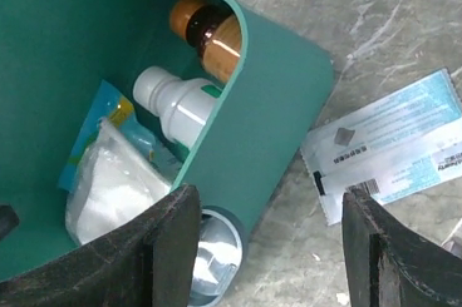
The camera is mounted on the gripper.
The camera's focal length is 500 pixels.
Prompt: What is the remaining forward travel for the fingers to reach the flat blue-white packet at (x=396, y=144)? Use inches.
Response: About 3.9 inches along the axis.

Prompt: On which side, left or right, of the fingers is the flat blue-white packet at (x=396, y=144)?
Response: Pretty sure it's right.

